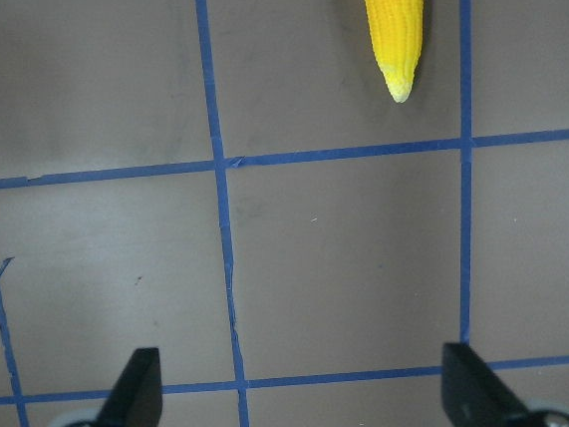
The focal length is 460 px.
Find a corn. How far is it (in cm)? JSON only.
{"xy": [395, 8], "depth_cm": 37.7}
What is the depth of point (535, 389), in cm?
49.4
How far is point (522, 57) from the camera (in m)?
0.423
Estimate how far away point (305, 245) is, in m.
0.464
